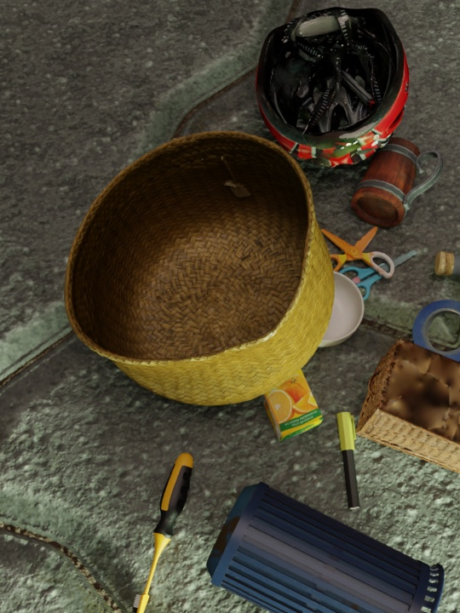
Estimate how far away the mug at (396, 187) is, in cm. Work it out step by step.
Edges: (414, 143), (371, 224)
Real span parallel to the image plane ~ 13.3 cm
Apparent span = sqrt((414 - 371)**2 + (224 - 143)**2) = 92 px
Focal length ~ 780 px
Depth = focal length * real span / apparent span = 780 * 13.3 / 92 = 112.8 cm
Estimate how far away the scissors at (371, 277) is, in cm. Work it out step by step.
Edges: (363, 298), (416, 249)
Real span parallel to the image plane ~ 10.4 cm
Apparent span = sqrt((416 - 363)**2 + (298 - 249)**2) = 72 px
Depth = focal length * real span / apparent span = 780 * 10.4 / 72 = 112.7 cm
